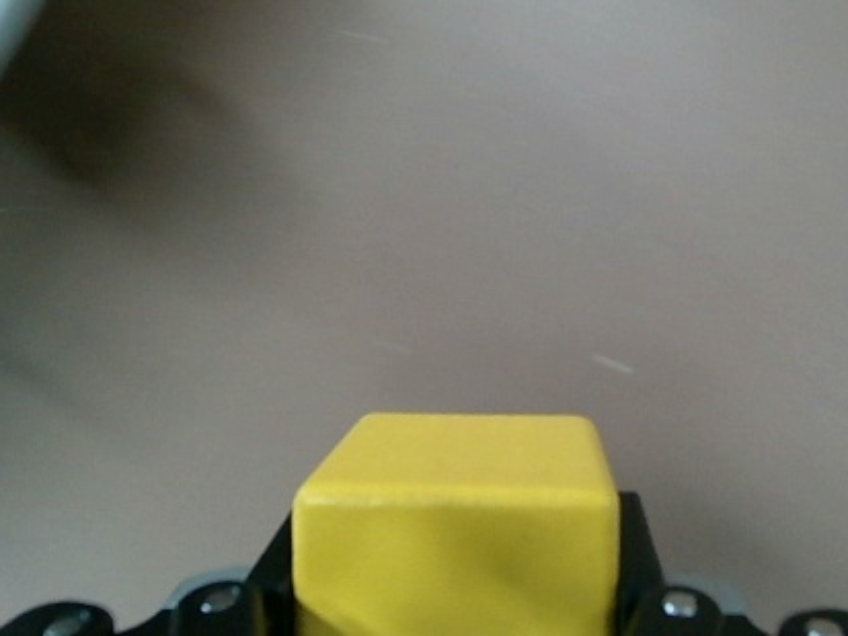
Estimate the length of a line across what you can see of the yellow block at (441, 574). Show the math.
Real size ≈ 4.8 cm
Endpoints: (294, 574), (614, 574)
Size in the image = 614 - 294 = 320 px
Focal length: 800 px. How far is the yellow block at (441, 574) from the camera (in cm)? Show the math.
Distance = focal length * real size / size in the image = 800 * 4.8 / 320 = 12.0 cm
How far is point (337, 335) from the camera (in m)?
0.382
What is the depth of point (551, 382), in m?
0.369
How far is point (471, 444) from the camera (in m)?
0.146
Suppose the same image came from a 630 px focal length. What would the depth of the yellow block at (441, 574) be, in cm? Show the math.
Distance = focal length * real size / size in the image = 630 * 4.8 / 320 = 9.4 cm
